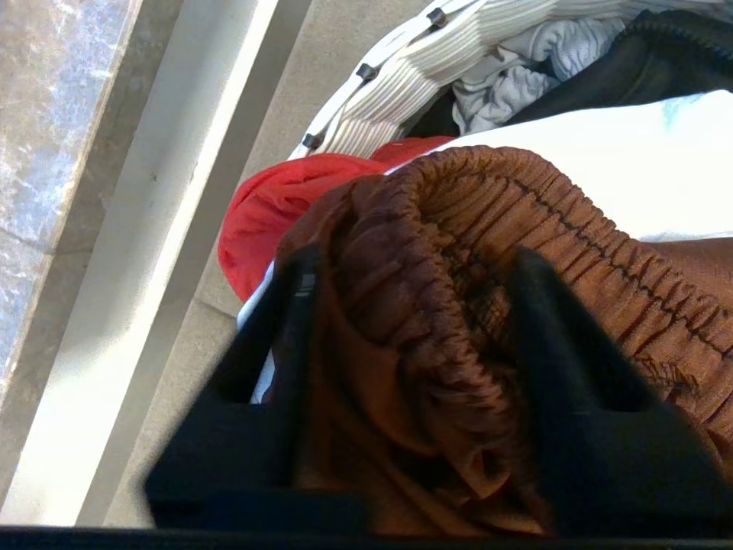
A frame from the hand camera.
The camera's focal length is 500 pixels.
<question>What's the range from the camera to the spot at pixel x=188, y=69 (cm)? A rough figure will do. Number only.</question>
<answer>38</answer>
<question>I need to know: is the spot at pixel x=145, y=211 over 19cm from the camera? True or false?</question>
<answer>True.</answer>
<question>Roughly how much farther back than the spot at pixel x=327, y=157 is the spot at pixel x=236, y=76 (cm)? A rough figure will do. Number only.</question>
<answer>23</answer>
